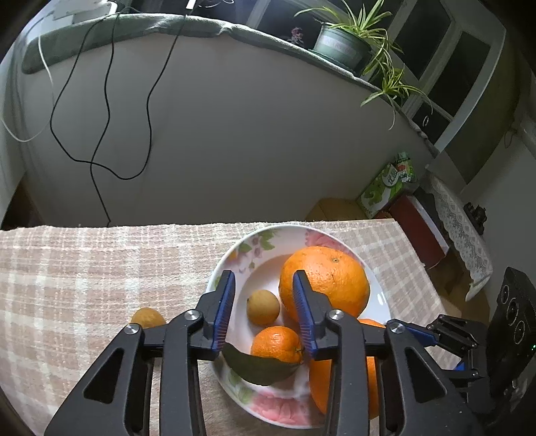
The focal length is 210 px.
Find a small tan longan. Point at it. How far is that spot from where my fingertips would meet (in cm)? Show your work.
Where the fingertips would meet: at (263, 276), depth ≈ 13.1 cm
Small tan longan: at (263, 308), depth ≈ 13.9 cm
Forward = object depth − fingertip depth = 13.9 − 13.1 = 0.8 cm
Right of the fingertips ≈ 0.0 cm
Down from the fingertips ≈ 2.7 cm
Total distance = √(forward² + right² + down²) = √(0.8² + 0.0² + 2.7²) = 2.8 cm
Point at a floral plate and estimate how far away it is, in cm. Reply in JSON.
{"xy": [235, 258], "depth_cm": 15.2}
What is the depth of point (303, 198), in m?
0.724
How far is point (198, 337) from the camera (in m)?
0.069
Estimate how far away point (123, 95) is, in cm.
24.8
